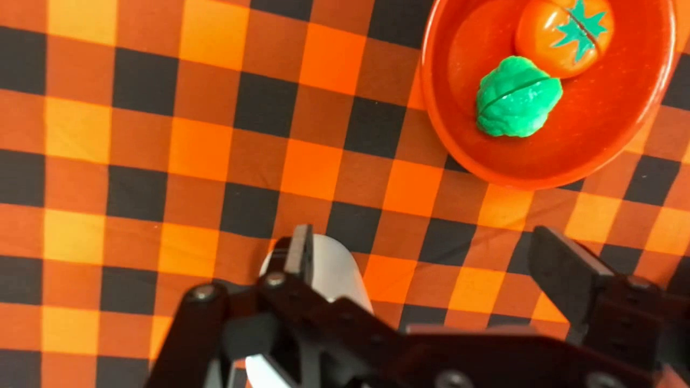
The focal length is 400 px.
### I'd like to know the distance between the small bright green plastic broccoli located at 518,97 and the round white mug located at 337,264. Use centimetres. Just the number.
16.2

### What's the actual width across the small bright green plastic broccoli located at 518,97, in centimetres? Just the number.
5.2

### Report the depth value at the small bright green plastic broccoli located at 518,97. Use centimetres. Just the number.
24.9

